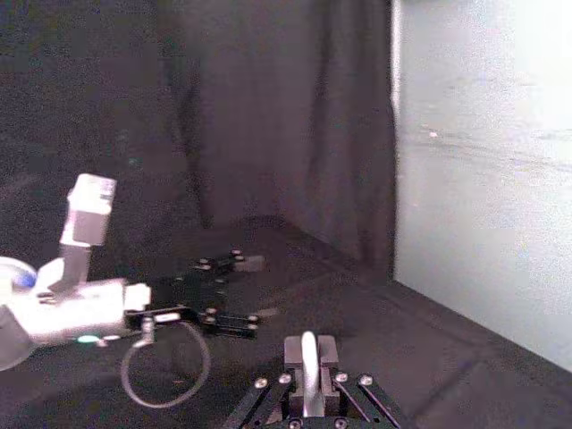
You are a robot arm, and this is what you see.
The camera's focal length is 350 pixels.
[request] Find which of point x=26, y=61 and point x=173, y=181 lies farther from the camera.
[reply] point x=173, y=181
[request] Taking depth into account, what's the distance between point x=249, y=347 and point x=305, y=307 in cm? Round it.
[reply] 11
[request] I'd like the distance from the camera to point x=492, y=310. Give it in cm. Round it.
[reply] 78
